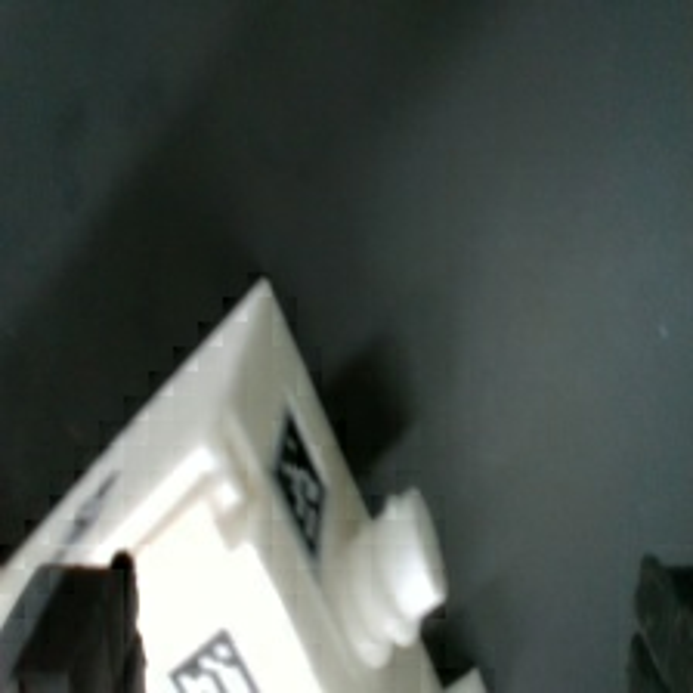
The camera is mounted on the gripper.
the surface at (549, 116) depth value (mm): 144
distance from the surface at (437, 128) to the surface at (357, 307) (mm): 41
the surface at (672, 481) depth value (mm): 169
range to the surface at (357, 307) (mm): 162
the surface at (617, 273) to the surface at (276, 542) depth separation (mm): 30
depth of the surface at (221, 41) (mm): 145
measured depth of the surface at (437, 128) (mm): 147
true distance the surface at (617, 273) to the surface at (672, 481) (mm): 50
